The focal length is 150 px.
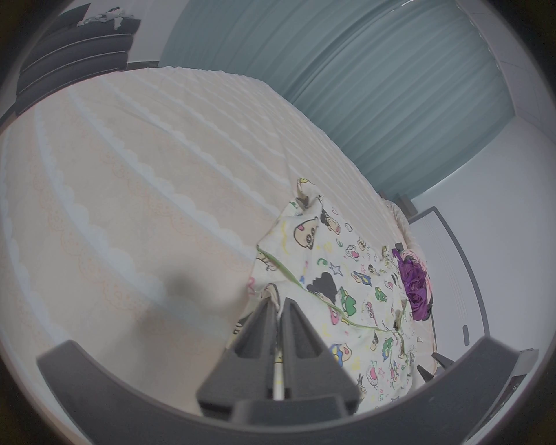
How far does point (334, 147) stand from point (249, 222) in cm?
97.9

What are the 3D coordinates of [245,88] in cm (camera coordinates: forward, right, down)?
(49.6, -13.3, -56.3)

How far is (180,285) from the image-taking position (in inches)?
3.90

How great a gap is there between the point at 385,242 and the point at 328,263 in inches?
20.18

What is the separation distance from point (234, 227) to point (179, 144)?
0.139 metres

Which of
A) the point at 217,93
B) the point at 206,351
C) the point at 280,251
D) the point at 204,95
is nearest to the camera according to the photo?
the point at 206,351

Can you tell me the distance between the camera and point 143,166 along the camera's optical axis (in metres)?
0.122

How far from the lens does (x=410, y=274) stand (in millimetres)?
497

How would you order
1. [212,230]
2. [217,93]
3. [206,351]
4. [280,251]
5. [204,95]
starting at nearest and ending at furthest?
[206,351], [212,230], [280,251], [204,95], [217,93]

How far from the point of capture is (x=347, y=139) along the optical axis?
1.228 meters

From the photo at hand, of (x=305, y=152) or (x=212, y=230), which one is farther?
(x=305, y=152)

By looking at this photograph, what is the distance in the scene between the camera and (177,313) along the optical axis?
0.287 ft

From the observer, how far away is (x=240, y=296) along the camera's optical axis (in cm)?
12.4

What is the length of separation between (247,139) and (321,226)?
0.221m

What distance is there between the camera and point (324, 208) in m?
0.303

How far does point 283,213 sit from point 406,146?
1706 mm

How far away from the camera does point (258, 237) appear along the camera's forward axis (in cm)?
17.3

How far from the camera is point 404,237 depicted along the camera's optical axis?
38.29 inches

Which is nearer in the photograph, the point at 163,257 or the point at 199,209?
the point at 163,257

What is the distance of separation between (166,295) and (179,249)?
0.039 m

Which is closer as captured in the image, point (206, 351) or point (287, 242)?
point (206, 351)

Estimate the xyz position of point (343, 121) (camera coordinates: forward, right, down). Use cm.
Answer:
(112.9, 59.4, -90.3)

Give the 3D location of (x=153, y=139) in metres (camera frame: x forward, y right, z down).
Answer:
(0.143, -0.159, -0.106)
